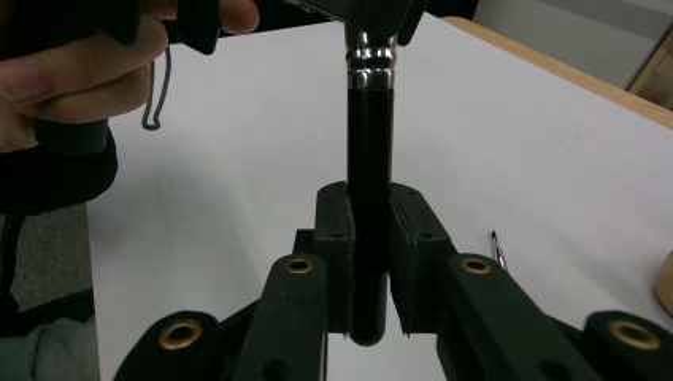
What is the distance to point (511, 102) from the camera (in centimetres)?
36.6

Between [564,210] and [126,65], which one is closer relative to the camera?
[126,65]

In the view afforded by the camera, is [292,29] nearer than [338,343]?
No

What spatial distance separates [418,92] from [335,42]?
6.13 inches

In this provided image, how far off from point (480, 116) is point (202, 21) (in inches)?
11.36

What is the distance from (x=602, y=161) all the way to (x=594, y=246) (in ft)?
0.36

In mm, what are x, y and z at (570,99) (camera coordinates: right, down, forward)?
(258, -100, 376)

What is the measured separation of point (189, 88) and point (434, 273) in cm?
35.3

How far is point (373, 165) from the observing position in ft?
0.27

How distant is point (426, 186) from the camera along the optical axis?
0.27 m

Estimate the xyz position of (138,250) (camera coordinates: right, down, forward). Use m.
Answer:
(-0.122, 0.037, 0.212)

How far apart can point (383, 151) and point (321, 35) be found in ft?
1.44

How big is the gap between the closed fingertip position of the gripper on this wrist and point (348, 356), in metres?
0.10

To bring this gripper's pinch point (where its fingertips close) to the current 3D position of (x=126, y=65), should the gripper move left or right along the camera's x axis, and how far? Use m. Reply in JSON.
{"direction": "left", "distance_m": 0.084}

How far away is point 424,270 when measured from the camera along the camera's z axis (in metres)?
0.07

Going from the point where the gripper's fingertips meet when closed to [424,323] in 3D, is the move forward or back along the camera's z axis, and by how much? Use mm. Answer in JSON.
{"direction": "back", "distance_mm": 41}

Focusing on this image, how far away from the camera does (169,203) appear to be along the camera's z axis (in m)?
0.24

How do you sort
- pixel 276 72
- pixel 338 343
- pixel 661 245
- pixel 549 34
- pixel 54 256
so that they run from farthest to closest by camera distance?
pixel 549 34, pixel 54 256, pixel 276 72, pixel 661 245, pixel 338 343

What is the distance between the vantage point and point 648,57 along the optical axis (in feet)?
3.71

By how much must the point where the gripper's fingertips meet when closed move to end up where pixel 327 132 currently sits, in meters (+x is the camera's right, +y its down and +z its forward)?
(-0.016, -0.058, 0.197)

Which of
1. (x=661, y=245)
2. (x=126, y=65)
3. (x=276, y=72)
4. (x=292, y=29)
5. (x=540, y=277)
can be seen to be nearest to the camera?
(x=126, y=65)

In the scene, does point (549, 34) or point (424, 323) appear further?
point (549, 34)

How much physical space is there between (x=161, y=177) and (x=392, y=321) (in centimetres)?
19.5

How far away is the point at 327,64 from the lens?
1.340ft

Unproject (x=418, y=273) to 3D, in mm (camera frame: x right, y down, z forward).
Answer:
(16, 16, 67)

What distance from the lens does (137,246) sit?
0.699ft

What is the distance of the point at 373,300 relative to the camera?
0.09 m
